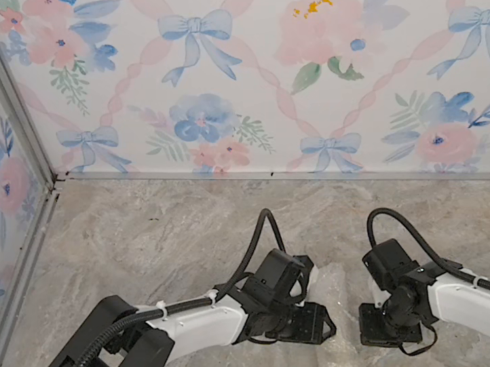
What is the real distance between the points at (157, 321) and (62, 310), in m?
0.539
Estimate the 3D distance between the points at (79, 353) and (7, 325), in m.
0.597
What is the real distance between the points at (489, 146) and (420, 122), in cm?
19.3
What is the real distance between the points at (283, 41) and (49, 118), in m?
0.546
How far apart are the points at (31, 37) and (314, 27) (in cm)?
54.8
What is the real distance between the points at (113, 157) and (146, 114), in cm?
16.1
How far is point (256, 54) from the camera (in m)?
1.024
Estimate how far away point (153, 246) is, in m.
1.095
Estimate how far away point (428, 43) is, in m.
1.001
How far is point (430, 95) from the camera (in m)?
1.097
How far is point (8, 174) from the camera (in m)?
1.089
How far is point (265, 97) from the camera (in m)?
1.098
